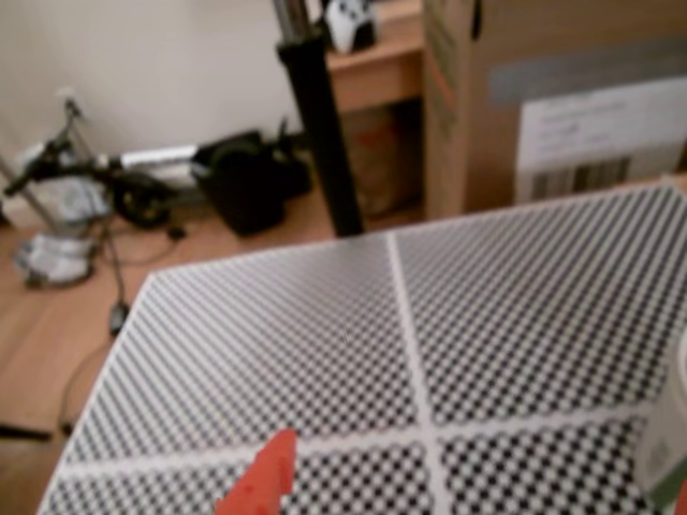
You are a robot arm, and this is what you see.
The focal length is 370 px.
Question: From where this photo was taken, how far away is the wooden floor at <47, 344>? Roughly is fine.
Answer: 1.4 metres

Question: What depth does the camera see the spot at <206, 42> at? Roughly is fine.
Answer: 1.5 metres

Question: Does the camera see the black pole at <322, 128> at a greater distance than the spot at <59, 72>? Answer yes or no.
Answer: no

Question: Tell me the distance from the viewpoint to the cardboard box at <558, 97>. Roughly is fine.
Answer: 0.4 metres

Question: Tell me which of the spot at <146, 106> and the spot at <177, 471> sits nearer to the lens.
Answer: the spot at <177, 471>

